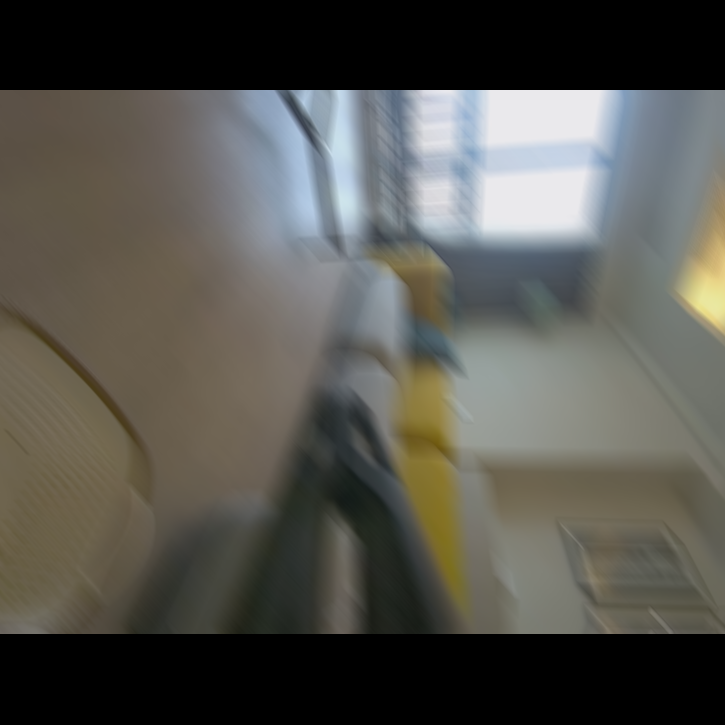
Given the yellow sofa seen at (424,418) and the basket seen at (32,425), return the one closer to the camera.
basket
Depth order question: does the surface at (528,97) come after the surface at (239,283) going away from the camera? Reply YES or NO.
YES
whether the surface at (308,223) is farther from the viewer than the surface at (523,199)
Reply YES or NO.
NO
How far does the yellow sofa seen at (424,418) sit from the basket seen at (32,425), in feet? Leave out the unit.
7.2
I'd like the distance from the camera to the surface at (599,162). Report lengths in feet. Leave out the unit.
11.7
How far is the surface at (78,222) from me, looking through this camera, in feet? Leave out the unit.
1.9
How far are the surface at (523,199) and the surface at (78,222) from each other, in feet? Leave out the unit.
13.0
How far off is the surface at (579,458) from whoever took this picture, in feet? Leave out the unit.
8.9
